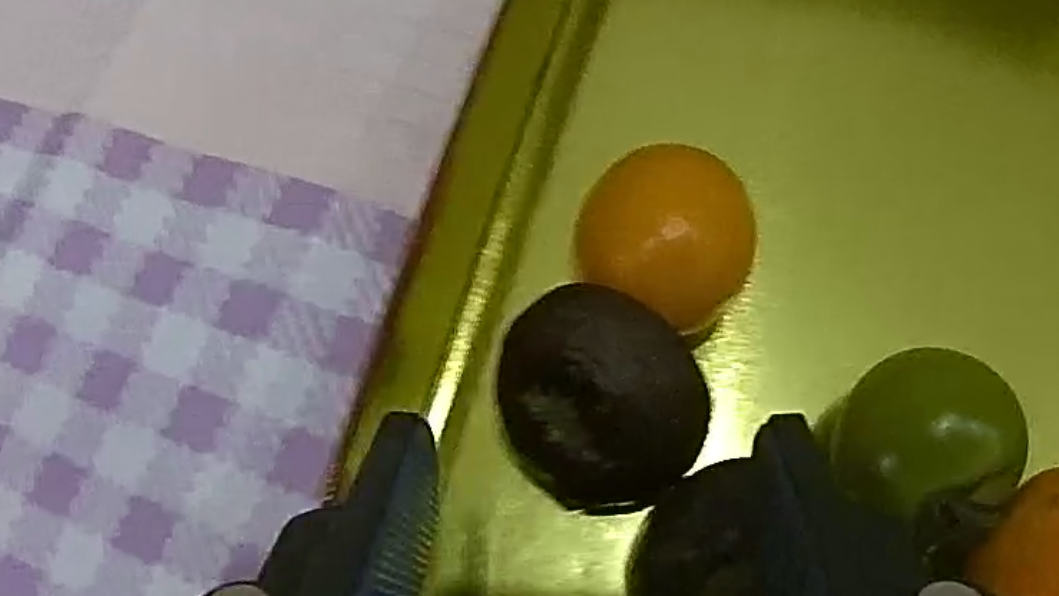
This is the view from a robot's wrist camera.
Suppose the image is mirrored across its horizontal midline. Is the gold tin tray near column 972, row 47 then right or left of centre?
right
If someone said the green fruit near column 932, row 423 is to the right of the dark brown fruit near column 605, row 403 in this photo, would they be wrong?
no
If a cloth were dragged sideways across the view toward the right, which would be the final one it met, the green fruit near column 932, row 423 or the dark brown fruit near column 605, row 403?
the green fruit
